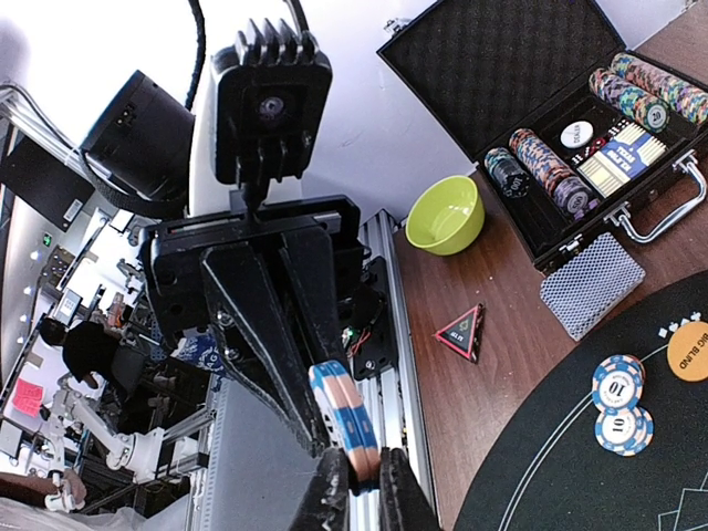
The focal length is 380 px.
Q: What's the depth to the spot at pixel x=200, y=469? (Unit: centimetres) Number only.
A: 65
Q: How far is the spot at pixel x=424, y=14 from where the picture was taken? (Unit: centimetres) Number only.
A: 42
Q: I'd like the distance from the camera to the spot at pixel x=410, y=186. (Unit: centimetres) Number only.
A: 65
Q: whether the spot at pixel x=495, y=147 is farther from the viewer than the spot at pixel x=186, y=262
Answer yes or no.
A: yes
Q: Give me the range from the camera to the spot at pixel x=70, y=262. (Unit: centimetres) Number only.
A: 295
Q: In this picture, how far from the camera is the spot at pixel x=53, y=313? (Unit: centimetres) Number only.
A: 261
